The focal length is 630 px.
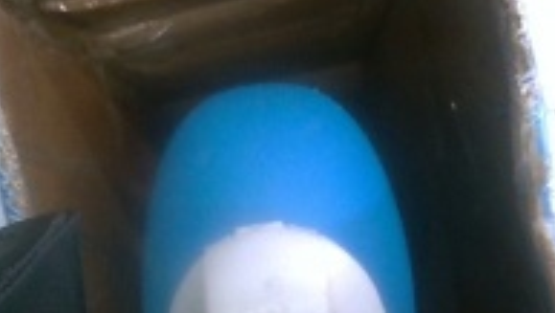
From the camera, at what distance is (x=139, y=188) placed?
0.199 metres

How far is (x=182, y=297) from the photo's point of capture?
3.72 inches

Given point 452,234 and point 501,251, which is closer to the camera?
point 501,251

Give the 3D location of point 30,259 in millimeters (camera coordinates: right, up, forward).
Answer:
(-32, -13, 80)

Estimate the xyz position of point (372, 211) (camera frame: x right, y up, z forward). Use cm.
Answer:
(1.8, -1.1, 11.9)

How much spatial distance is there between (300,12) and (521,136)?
0.311 ft

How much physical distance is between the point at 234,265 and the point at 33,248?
0.091 feet

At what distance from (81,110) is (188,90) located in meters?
0.091

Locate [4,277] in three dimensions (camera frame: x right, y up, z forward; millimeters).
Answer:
(-33, -15, 75)

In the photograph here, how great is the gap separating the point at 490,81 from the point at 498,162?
0.017 metres

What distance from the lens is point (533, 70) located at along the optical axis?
0.395 feet

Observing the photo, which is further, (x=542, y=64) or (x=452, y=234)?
(x=542, y=64)

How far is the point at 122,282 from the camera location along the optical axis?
0.527 feet

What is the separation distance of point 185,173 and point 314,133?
0.027 m

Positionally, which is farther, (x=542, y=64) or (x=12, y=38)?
(x=542, y=64)

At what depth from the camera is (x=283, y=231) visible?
0.309ft

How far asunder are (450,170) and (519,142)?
47 millimetres

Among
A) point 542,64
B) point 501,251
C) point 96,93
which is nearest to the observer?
point 501,251

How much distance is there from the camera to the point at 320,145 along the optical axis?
124mm

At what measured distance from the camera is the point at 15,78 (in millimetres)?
130

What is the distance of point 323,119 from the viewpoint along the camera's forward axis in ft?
0.427

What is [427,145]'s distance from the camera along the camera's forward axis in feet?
0.607

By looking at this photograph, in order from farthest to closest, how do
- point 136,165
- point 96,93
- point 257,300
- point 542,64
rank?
point 542,64
point 136,165
point 96,93
point 257,300
